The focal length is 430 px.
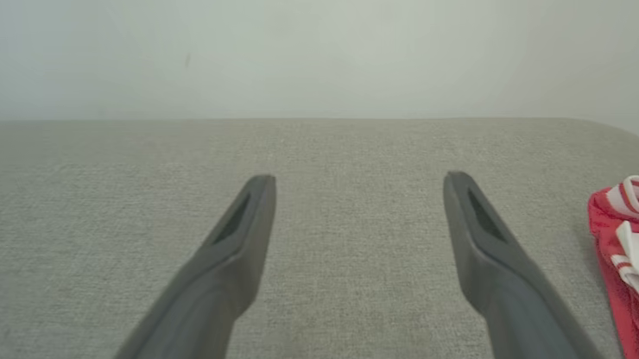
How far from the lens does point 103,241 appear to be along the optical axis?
0.807 ft

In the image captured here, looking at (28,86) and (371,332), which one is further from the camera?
(28,86)

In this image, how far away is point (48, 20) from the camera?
20.22 inches

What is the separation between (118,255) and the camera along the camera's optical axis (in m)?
0.236

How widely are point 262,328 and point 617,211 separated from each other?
0.199 m

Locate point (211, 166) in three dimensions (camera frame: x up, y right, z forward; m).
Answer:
(0.010, -0.075, 0.311)

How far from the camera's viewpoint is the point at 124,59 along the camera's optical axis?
0.533m

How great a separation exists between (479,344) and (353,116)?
15.79 inches

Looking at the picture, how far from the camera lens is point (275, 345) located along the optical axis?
7.49 inches

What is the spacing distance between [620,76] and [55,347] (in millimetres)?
632

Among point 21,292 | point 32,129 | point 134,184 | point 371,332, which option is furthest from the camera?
point 32,129

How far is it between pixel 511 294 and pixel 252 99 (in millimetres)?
505

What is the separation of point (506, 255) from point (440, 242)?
164 millimetres

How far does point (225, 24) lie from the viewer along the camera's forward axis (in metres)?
0.505

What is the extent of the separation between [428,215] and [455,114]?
327mm

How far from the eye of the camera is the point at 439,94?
20.94 inches

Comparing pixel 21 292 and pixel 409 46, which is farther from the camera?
pixel 409 46

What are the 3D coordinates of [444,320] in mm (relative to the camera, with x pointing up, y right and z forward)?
(-68, 60, 196)

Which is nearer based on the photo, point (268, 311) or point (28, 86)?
point (268, 311)

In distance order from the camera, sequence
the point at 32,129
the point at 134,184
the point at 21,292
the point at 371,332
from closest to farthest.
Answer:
the point at 371,332, the point at 21,292, the point at 134,184, the point at 32,129

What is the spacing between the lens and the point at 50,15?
510 millimetres

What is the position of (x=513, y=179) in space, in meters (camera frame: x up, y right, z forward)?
(0.000, 0.141, 0.291)

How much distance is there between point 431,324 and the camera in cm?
19.5
